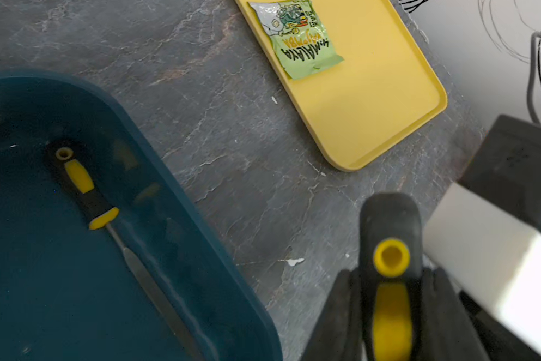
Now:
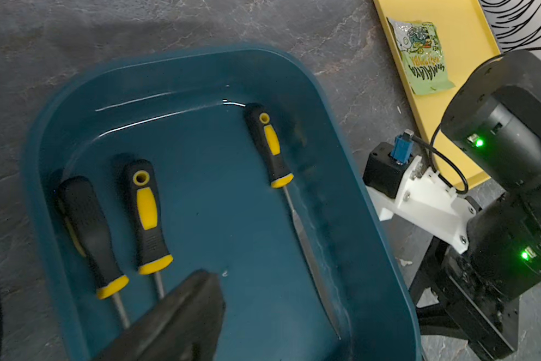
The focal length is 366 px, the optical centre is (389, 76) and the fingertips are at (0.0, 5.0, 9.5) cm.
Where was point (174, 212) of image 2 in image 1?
out of view
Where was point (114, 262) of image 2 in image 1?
out of view
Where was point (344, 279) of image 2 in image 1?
[202, 306]
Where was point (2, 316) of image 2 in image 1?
out of view
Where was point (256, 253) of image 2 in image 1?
[75, 312]
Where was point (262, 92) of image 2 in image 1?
[62, 122]
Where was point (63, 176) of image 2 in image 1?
out of view
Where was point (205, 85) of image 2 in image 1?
out of view
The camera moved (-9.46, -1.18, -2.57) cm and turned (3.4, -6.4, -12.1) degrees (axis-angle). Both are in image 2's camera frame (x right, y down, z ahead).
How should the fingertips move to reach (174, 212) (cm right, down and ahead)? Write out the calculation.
In image 1: out of view, so can't triangulate
Estimated depth ≈ 23.5 cm
Right of the camera ≈ -13.9 cm
Down from the camera ≈ 8.1 cm
Offset = (right, down, depth) − fingertips = (-13.9, 8.1, 23.5) − (0.0, 5.0, 9.5) = (-13.9, 3.1, 14.0) cm
Between the fingers? no
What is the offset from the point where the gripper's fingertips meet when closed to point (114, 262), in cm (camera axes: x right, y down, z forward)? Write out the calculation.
In image 1: out of view, so can't triangulate
Estimated depth ≈ 19.5 cm
Right of the camera ≈ -14.7 cm
Down from the camera ≈ 9.3 cm
Offset = (right, down, depth) − fingertips = (-14.7, 9.3, 19.5) − (0.0, 5.0, 9.5) = (-14.7, 4.3, 10.0) cm
Between the fingers? no
